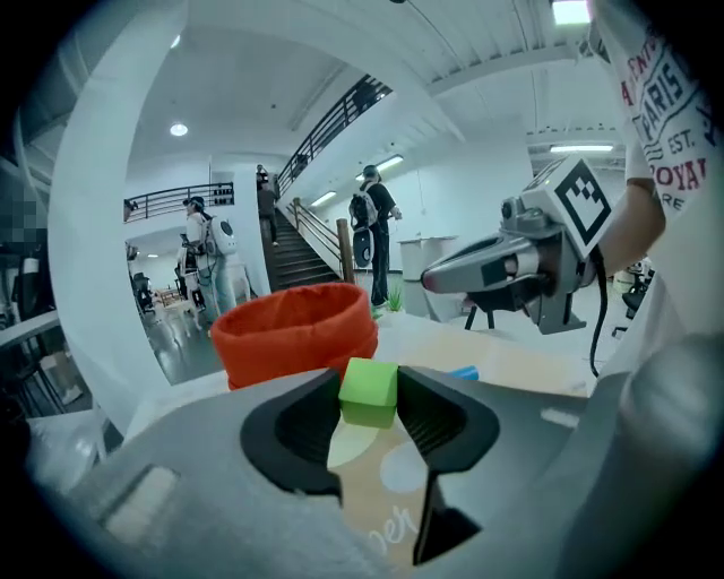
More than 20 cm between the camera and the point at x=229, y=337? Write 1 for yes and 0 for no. 0
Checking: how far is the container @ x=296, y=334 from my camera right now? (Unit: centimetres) about 11.1 cm
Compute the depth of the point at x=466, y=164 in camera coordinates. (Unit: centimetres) about 223.8 cm
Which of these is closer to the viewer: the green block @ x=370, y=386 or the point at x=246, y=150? the green block @ x=370, y=386
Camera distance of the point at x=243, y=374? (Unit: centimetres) about 11.0 cm
